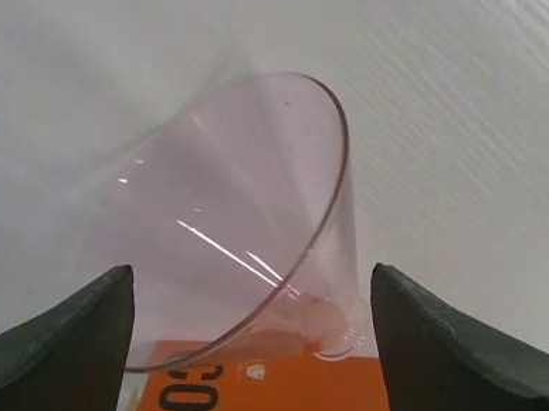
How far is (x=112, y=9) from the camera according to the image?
0.211 m

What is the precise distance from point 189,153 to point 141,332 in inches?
3.66

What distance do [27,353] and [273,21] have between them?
16.1 centimetres

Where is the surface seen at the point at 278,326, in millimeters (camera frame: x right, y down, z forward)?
(2, 57, 259)

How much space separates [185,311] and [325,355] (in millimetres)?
70

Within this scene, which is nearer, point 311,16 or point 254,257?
point 311,16

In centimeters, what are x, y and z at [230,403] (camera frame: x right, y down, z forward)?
(-1.9, 8.3, 23.2)

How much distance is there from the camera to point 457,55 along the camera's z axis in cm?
21.4

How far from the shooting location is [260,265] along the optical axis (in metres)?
0.248

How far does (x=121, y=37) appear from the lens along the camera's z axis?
21.4 centimetres

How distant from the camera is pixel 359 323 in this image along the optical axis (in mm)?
257

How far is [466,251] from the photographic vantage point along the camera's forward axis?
24.3cm

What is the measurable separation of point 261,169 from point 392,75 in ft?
0.210

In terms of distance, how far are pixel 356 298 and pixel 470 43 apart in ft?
0.385

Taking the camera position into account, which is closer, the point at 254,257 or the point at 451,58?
the point at 451,58

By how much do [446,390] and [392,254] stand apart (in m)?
0.153

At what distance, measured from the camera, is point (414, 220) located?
0.238 metres

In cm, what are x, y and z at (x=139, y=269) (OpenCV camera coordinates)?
(-6.2, 2.9, 25.1)

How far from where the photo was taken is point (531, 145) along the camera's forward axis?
225 millimetres

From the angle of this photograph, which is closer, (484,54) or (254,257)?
(484,54)

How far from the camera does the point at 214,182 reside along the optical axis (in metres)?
0.235
